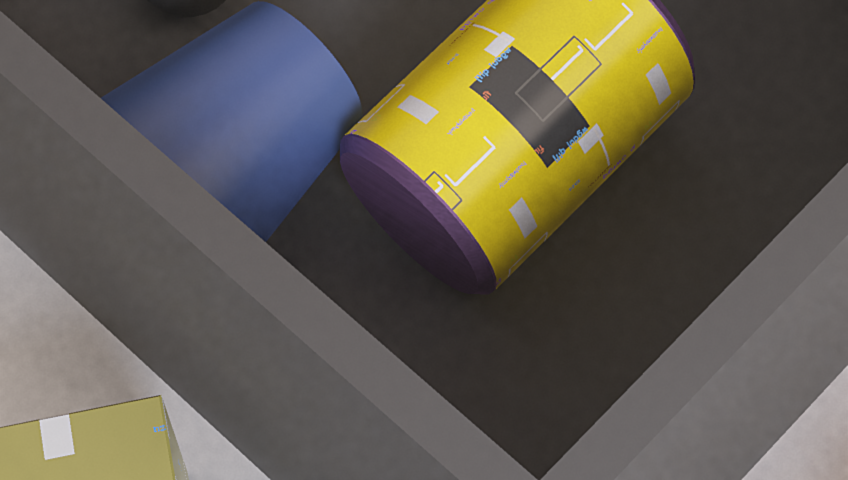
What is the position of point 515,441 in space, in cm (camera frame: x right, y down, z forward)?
(3.2, 6.9, 72.6)

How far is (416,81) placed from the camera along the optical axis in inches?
28.10

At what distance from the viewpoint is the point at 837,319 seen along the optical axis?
656 mm

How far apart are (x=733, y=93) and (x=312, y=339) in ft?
0.914

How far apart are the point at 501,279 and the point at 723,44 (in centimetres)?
14.7

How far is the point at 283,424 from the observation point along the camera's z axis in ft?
2.131

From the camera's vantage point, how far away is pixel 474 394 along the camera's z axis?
0.734 metres

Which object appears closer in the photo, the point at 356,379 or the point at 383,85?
the point at 356,379

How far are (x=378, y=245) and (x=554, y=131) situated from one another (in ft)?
0.303

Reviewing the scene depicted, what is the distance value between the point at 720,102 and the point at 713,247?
0.060m

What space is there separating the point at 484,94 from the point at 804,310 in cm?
15.0

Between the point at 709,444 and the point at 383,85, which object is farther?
the point at 383,85

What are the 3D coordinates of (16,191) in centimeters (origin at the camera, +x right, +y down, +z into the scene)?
(-13.5, -1.6, 69.9)

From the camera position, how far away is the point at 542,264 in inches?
29.76

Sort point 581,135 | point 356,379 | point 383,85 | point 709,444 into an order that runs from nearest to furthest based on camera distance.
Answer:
point 356,379
point 709,444
point 581,135
point 383,85

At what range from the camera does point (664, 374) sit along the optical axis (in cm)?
55.6

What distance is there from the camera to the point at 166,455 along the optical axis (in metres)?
0.652

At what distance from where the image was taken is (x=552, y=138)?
2.300 ft

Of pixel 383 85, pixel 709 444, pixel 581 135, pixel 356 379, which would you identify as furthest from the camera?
pixel 383 85

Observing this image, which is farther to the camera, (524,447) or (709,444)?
(524,447)

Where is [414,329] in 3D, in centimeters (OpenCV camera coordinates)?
(-0.3, 3.2, 74.6)

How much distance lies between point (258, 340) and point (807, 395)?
0.212m

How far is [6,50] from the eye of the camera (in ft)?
1.980
